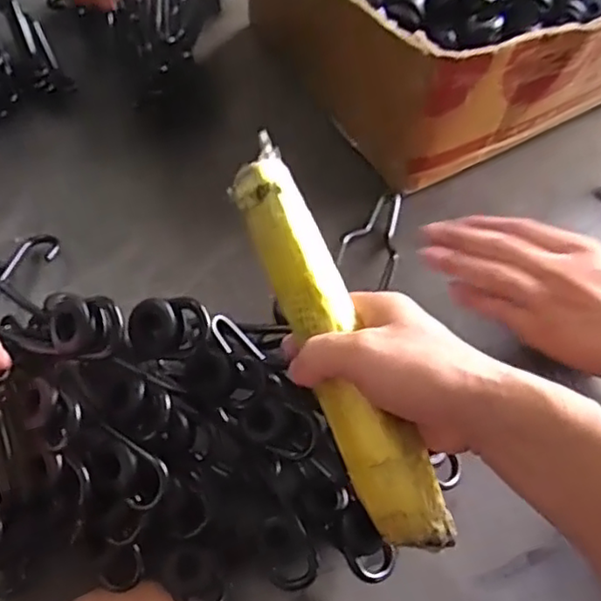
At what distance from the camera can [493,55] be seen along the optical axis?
1.619 feet

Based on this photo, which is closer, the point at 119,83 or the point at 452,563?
the point at 452,563

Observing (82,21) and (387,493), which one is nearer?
(387,493)

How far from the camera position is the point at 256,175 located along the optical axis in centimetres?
37.9

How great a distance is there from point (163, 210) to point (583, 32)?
0.351 m

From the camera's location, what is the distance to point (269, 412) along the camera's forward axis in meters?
0.370

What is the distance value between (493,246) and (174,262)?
256mm

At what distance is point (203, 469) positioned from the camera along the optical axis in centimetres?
38.5

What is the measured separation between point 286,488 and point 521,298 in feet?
0.711

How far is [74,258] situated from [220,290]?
133mm

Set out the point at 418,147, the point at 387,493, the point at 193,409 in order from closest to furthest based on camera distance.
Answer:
the point at 387,493, the point at 193,409, the point at 418,147

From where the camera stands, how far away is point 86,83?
665 mm

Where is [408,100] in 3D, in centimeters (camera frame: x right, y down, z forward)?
(8.0, -14.6, 52.7)

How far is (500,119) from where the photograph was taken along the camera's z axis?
0.568 metres

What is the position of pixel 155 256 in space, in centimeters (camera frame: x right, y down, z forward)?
(-12.7, -3.2, 55.1)

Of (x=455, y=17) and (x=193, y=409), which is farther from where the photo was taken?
(x=455, y=17)

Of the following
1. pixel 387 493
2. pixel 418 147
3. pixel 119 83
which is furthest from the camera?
pixel 119 83

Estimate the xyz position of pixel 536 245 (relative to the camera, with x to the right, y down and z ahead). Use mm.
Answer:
(166, -32, 471)

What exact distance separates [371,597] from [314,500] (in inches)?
2.86

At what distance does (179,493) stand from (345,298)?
154 mm

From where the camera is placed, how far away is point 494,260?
46.9cm

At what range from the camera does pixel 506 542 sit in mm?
413

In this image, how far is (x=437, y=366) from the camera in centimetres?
31.0
